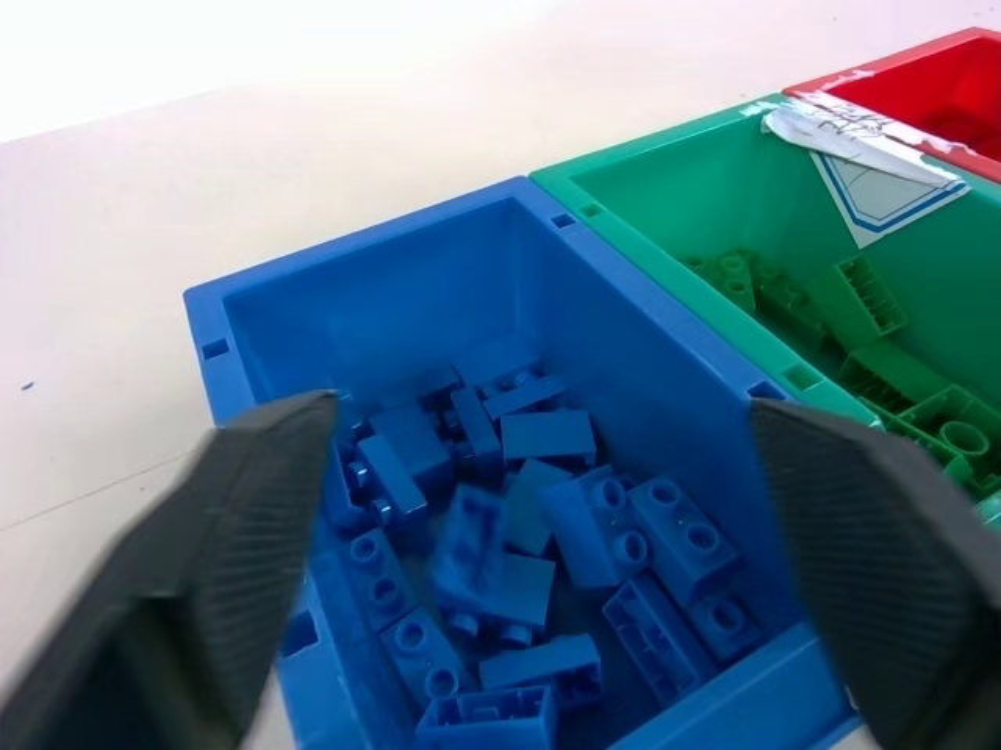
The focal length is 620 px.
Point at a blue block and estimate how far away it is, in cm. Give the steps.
Pixel: (659, 641)
Opposite edges: (630, 655), (683, 621)
Size in pixels = sqrt((683 - 630)**2 + (655 - 621)**2) = 63 px
Physical size ~ 1.8 cm
Distance from the camera = focal length * physical size / size in pixels = 620 * 1.8 / 63 = 17.7 cm
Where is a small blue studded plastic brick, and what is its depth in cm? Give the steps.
Pixel: (429, 664)
Opposite edges: (402, 677), (450, 646)
Size in pixels = sqrt((450 - 402)**2 + (677 - 646)**2) = 57 px
Physical size ~ 1.5 cm
Distance from the camera = focal length * physical size / size in pixels = 620 * 1.5 / 57 = 16.3 cm
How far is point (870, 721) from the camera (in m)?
0.07
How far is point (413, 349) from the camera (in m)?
0.24
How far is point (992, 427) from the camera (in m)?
0.21
